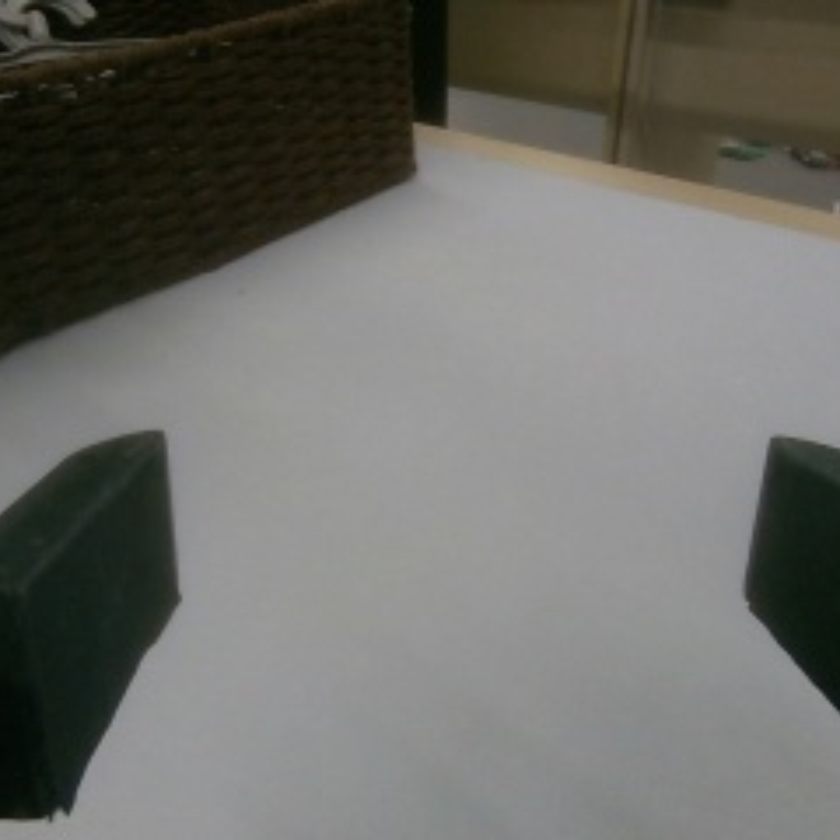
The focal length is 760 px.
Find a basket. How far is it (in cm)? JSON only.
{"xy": [110, 166], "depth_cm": 37.4}
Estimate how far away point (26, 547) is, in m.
0.070
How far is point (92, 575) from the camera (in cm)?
7.7
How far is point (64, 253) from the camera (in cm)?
37.3
